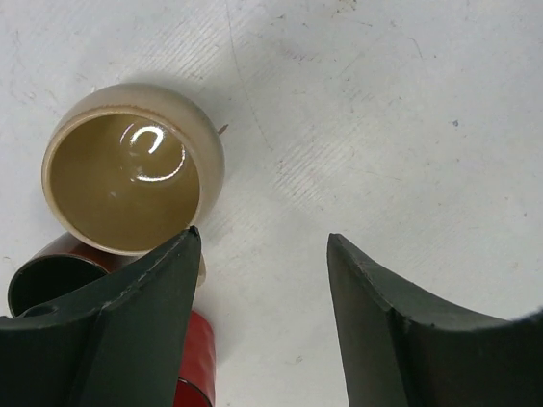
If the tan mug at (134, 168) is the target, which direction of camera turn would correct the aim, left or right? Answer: left
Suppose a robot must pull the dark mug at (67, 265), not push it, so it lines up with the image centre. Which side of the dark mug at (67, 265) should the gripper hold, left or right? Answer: right
